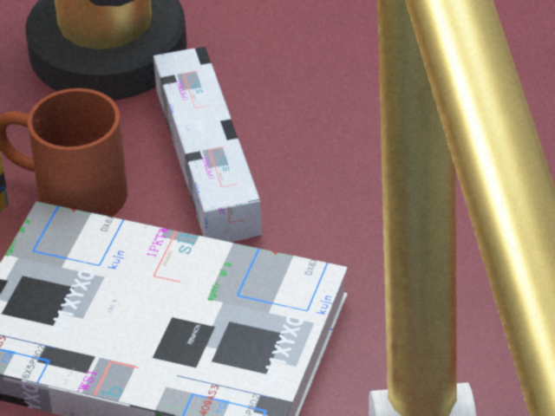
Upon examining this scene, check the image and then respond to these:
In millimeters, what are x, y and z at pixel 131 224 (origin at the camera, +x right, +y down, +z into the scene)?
(-108, 12, 1480)

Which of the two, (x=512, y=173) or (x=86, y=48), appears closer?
(x=512, y=173)

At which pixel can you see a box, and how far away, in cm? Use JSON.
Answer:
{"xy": [207, 146], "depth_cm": 152.4}

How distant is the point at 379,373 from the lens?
4.618 feet

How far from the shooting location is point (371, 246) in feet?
4.911

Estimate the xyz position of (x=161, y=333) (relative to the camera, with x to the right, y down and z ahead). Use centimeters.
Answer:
(-8.1, 8.8, 140.1)

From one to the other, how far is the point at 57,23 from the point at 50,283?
0.288 meters

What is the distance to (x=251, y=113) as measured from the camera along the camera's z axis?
1.607 metres

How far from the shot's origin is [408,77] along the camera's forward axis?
3.606 feet

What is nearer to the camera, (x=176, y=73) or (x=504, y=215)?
(x=504, y=215)

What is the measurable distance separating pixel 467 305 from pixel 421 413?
25.6 centimetres

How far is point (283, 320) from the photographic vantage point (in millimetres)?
1407

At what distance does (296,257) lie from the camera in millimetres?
1450

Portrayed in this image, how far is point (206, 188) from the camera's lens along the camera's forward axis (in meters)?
1.491

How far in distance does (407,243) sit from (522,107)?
0.202 m

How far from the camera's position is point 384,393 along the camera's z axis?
123.0 cm

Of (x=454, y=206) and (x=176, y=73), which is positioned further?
(x=176, y=73)

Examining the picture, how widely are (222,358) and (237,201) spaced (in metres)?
0.146
